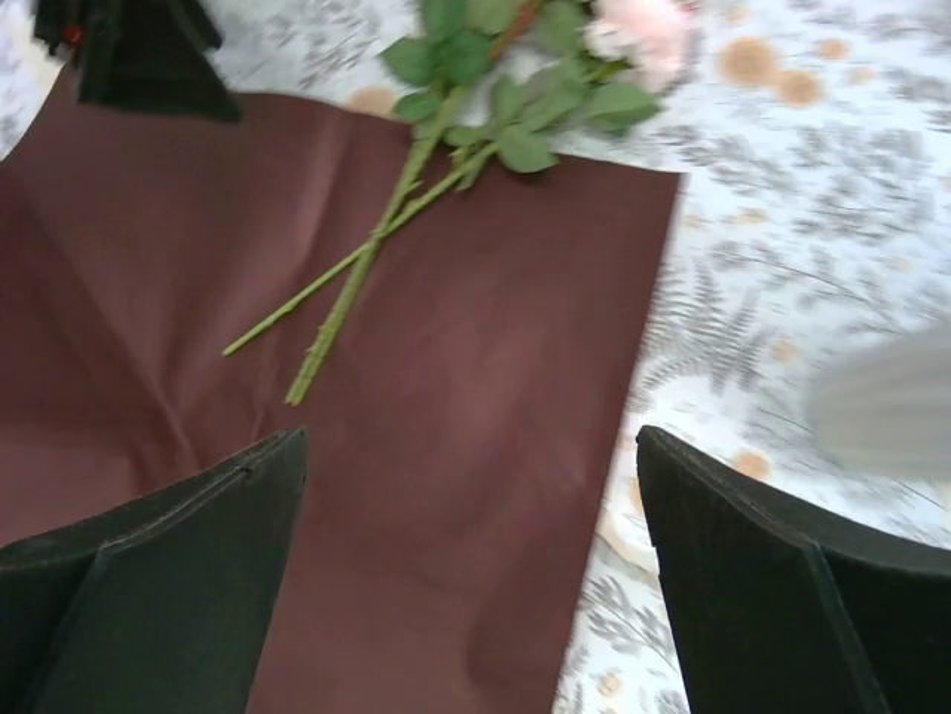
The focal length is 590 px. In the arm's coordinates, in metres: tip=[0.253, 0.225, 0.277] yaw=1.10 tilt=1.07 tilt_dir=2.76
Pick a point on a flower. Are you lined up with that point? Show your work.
Flower: at (645, 33)
Going straight down, the gripper lands at: (536, 462)
Gap right in the picture ≈ 0.082 m
Gap up in the picture ≈ 0.277 m
Picture right, in the arm's axes = (cos(yaw), sin(yaw)) = (cos(1.10), sin(1.10)) = (0.454, 0.891)
Picture up, in the arm's axes = (-sin(yaw), cos(yaw)) = (-0.891, 0.454)
Move = gap right · picture right + gap up · picture up = 0.082 · (0.454, 0.891) + 0.277 · (-0.891, 0.454) = (-0.210, 0.199) m
Target = tip + move = (0.253, 0.225) + (-0.210, 0.199) = (0.043, 0.424) m
Length of the move = √((-0.210)² + 0.199²) = 0.289 m
Lined up (within 0.02 m)? 0.289 ≥ 0.02, so no
